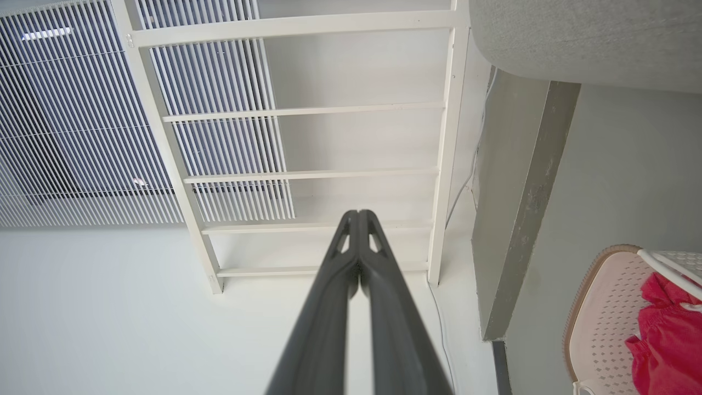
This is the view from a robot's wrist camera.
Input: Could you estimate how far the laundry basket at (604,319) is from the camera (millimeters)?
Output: 421
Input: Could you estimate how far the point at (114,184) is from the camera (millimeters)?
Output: 1054
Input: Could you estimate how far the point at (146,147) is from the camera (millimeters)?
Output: 970
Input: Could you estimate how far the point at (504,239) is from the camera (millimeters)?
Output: 783
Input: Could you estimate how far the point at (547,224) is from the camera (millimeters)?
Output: 695
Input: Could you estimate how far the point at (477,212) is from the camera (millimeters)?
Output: 976
